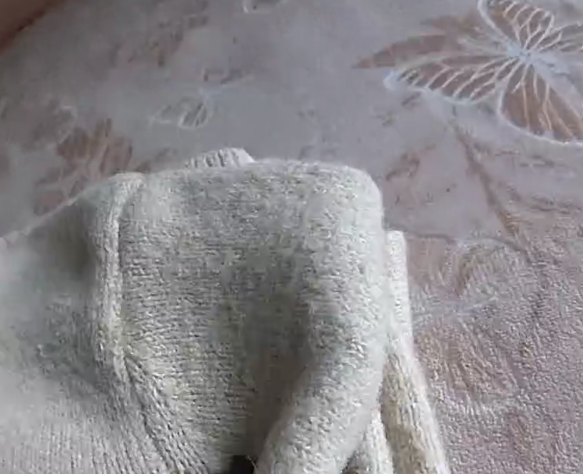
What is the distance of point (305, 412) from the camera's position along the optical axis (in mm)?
100

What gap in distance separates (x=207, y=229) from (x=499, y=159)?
12.4cm

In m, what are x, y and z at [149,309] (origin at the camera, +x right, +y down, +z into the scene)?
(-0.041, 0.020, 0.134)

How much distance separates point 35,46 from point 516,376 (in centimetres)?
70.4

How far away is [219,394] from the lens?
0.389ft

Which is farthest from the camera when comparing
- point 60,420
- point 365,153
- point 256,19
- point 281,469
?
point 256,19

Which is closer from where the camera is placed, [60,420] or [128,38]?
[60,420]

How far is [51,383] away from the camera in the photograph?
13.0cm

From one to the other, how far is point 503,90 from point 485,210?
7.6 cm

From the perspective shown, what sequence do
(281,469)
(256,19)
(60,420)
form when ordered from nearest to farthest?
(281,469), (60,420), (256,19)

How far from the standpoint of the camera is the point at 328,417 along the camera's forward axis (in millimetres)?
99

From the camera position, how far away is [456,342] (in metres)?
0.15

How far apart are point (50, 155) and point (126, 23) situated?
0.643ft

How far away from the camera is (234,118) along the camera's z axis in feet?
0.88

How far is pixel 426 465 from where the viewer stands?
0.11m

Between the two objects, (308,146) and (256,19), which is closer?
(308,146)

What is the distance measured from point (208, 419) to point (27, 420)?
0.06 metres

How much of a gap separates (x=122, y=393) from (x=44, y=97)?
411 millimetres

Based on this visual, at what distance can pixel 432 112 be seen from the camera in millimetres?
217

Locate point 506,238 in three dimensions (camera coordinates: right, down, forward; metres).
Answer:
(0.079, -0.003, 0.167)

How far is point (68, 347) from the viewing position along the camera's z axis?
0.442 ft

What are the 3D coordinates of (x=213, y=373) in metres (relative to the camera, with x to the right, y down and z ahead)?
(-0.021, 0.035, 0.122)
